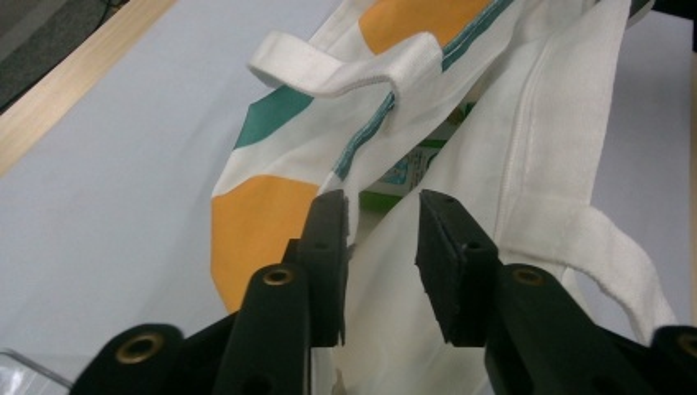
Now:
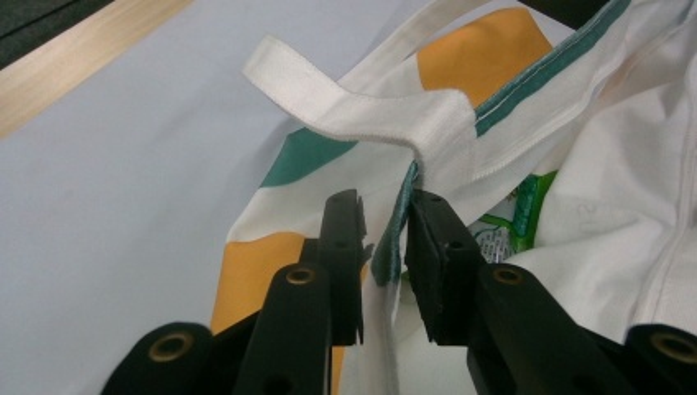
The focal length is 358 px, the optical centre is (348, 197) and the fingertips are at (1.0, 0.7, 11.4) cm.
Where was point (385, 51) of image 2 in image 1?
[336, 20]
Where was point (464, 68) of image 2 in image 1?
[402, 25]
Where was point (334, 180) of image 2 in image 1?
[295, 133]
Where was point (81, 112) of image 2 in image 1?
[79, 128]
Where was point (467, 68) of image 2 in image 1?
[405, 25]
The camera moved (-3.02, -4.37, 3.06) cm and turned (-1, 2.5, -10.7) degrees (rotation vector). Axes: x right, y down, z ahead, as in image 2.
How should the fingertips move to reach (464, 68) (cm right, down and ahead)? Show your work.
Match in image 1: (402, 25)
Lens distortion: small
Without the rotation = (402, 25) rotated by (1, -2.5, 10.7) degrees = (418, 30)
Parallax in x = 418 − 464 = -46 px
Pixels from centre = 418 − 348 = 70 px
Depth = (focal length × move right − pixels from centre × move ahead) ÷ parallax = (358 × (-3.02) − 70 × 3.06) ÷ (-46) = (-1081.16 − 214.2) ÷ (-46) = -1295.36 ÷ (-46) = 28.2 cm
Right of the camera = (x − centre x) × depth ÷ focal length = (464 − 348) × 28.2 ÷ 358 = 9.1 cm
Down from the camera = (y − centre y) × depth ÷ focal length = (68 − 197) × 28.2 ÷ 358 = -10.2 cm
Offset = (right, down, depth) − fingertips = (9.1, -10.2, 28.2) − (1.0, 0.7, 11.4) = (8.1, -10.9, 16.8) cm
Between the fingers? no
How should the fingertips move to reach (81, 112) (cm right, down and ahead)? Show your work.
Match in image 1: (79, 128)
Lens distortion: small
Without the rotation = (79, 128) rotated by (1, -2.5, 10.7) degrees = (71, 67)
Parallax in y = 67 − 112 = -45 px
Pixels from centre = 67 − 197 = -130 px
Depth = (focal length × move down − pixels from centre × move ahead) ÷ parallax = (358 × (-4.37) − (-130) × 3.06) ÷ (-45) = (-1564.46 − (-397.8)) ÷ (-45) = -1166.66 ÷ (-45) = 25.9 cm
Right of the camera ≈ -19.6 cm
Down from the camera ≈ -6.2 cm
Offset = (right, down, depth) − fingertips = (-19.6, -6.2, 25.9) − (1.0, 0.7, 11.4) = (-20.6, -6.9, 14.5) cm
Between the fingers? no
